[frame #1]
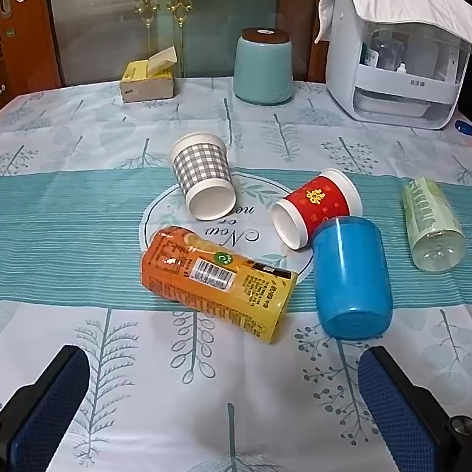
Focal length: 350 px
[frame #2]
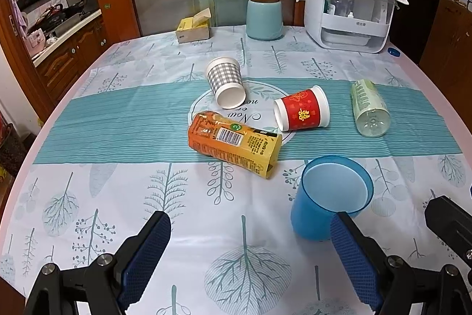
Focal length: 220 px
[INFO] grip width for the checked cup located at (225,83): 60 mm.
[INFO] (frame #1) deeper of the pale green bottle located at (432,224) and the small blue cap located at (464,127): The small blue cap.
